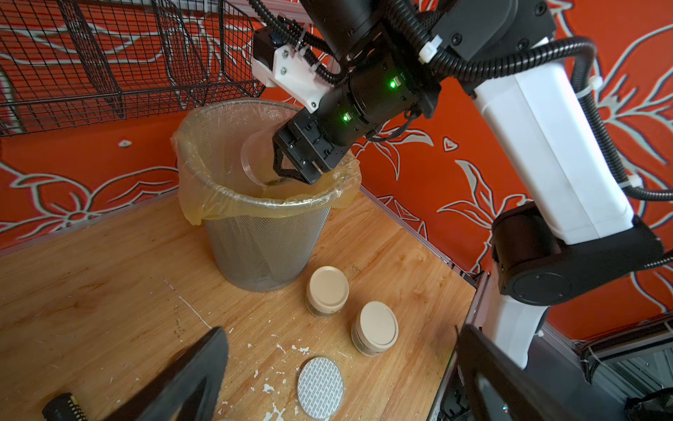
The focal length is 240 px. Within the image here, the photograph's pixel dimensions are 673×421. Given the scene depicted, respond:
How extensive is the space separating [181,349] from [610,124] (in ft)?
2.862

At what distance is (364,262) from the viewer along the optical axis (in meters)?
0.627

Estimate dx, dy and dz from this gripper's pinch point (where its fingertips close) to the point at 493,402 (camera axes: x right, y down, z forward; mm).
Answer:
(51, 12, -16)

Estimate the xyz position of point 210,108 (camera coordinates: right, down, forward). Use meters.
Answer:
(-0.215, -0.147, 0.388)

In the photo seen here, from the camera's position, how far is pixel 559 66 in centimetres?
16.6

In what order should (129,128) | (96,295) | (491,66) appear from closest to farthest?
(491,66) → (96,295) → (129,128)

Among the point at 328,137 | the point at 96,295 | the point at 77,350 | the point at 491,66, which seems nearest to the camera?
the point at 491,66

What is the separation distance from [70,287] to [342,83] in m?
0.559

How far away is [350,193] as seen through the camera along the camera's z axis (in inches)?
14.56

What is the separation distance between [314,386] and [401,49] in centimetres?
47.9

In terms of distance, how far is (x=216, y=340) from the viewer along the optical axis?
0.294ft

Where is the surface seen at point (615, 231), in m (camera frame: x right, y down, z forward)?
(0.243, 0.023, 0.208)

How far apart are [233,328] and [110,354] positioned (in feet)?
0.577

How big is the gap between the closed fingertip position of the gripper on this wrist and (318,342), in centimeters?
42.7

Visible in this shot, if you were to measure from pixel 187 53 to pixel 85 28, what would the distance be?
154 millimetres

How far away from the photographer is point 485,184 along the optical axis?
25.17 inches

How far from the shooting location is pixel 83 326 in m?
0.381

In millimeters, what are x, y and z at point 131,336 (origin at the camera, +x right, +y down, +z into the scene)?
(-346, 206, 389)

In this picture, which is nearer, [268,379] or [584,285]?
[584,285]

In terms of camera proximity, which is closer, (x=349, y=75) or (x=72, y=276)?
(x=349, y=75)

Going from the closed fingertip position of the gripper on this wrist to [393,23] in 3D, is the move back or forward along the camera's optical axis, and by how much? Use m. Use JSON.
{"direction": "forward", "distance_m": 0.084}

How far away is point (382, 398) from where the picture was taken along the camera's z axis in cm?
43.5

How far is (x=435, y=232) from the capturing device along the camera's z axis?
794mm

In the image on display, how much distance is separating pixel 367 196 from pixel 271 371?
0.602 metres

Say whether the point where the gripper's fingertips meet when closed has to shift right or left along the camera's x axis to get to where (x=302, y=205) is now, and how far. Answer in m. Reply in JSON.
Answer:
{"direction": "left", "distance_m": 0.050}

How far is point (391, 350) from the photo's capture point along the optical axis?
49.7 centimetres

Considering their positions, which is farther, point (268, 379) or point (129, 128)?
point (129, 128)
